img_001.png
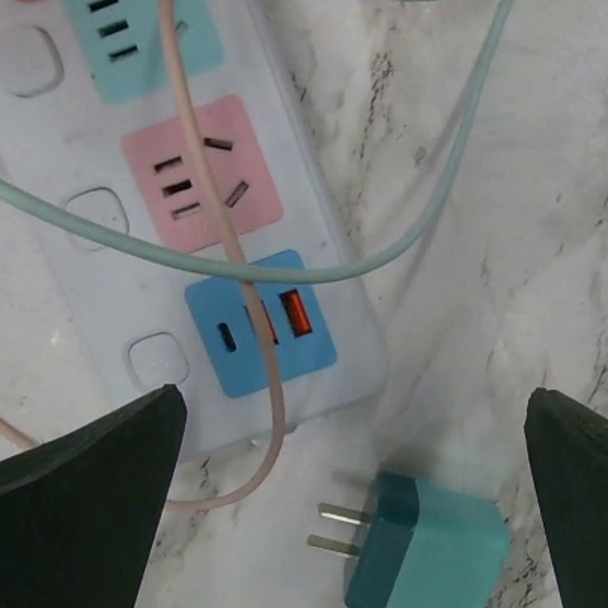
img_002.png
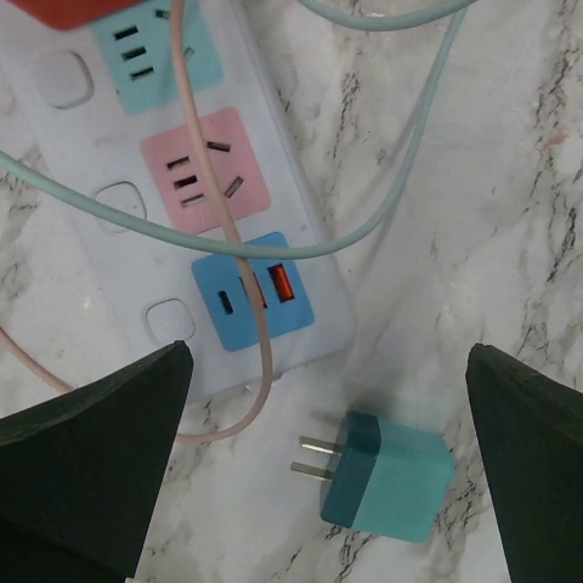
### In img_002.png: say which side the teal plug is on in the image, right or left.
right

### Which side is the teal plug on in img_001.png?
right

